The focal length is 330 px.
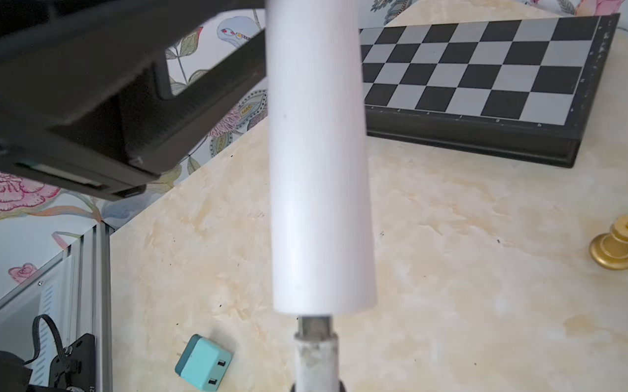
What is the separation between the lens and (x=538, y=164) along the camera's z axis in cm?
33.1

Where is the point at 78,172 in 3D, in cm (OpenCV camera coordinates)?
(-6.2, -0.6, 8.8)

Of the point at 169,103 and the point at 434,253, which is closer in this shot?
the point at 169,103

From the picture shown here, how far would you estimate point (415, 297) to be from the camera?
12.17 inches

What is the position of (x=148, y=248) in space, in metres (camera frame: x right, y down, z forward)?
(-0.259, 0.078, 0.514)

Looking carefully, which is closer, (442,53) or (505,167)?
(505,167)

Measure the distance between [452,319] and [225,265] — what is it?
0.280 metres

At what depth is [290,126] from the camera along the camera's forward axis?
0.251 feet

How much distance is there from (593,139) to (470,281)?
0.180m

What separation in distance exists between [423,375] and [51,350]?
0.509 meters

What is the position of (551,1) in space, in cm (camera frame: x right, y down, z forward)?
(32.1, -24.3, 45.9)

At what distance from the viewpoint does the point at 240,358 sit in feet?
1.147

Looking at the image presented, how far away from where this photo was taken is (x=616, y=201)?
0.286 metres

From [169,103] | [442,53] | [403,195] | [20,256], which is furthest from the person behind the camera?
[20,256]

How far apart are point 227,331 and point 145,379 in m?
0.117

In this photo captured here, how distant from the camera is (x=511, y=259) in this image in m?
0.293

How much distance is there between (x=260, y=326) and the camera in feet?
1.185

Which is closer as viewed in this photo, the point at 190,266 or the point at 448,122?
the point at 448,122

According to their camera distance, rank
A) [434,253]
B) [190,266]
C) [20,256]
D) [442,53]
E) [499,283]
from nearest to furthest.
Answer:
1. [499,283]
2. [434,253]
3. [442,53]
4. [190,266]
5. [20,256]

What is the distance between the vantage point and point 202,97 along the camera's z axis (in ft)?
0.316

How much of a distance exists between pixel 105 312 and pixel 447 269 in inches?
18.52

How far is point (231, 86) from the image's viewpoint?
9.7 centimetres
